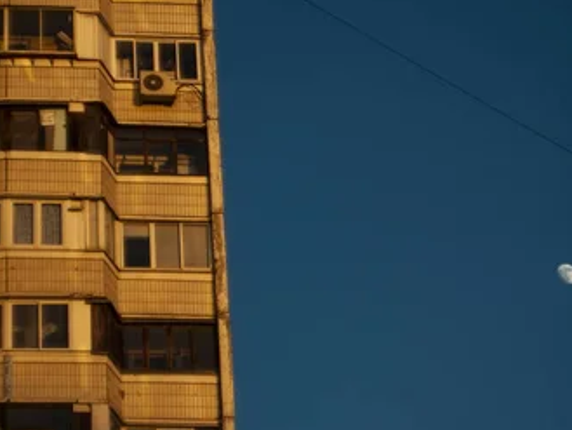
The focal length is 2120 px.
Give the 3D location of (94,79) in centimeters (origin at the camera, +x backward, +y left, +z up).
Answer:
(-5424, 487, 346)

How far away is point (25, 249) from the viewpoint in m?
52.0

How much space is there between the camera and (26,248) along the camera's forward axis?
52.1 m

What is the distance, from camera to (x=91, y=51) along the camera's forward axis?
54.7 metres

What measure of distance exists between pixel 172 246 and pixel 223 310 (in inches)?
86.9

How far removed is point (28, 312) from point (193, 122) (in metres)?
7.31

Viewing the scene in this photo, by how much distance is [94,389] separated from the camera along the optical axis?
51006 millimetres

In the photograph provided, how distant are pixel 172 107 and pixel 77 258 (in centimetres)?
564

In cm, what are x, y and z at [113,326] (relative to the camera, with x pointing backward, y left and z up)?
(-5271, 426, -275)

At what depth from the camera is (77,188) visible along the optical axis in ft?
174

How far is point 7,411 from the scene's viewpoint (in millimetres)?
50521

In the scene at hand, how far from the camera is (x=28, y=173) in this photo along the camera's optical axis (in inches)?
2084

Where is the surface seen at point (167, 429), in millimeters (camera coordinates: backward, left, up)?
(-52482, 2914, -5274)

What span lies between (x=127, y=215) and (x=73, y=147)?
2.24m

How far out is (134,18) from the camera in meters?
56.6

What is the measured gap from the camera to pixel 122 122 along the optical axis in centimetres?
5522

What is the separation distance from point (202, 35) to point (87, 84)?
13.1 ft

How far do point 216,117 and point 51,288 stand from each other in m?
7.05
